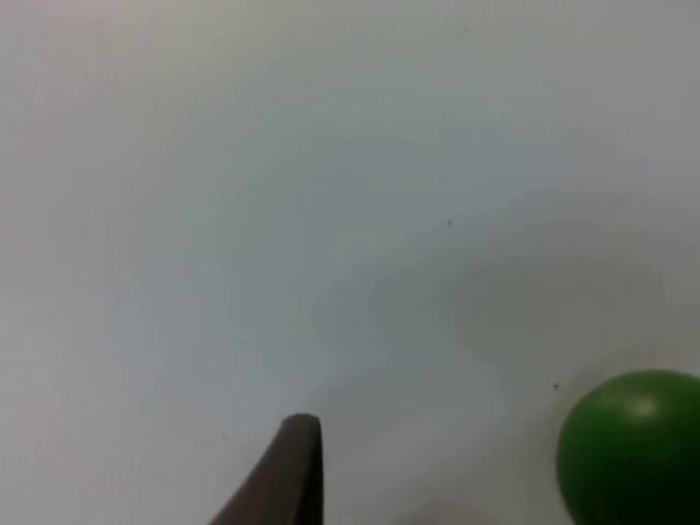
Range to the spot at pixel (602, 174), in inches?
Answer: 8.2 in.
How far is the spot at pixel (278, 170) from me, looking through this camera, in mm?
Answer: 203 mm.
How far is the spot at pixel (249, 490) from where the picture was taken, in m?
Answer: 0.088 m.
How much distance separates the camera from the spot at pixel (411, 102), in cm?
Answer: 21.8 cm.
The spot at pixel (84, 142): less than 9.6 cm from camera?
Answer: No.
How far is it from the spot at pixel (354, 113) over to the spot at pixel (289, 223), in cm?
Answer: 4.6 cm.
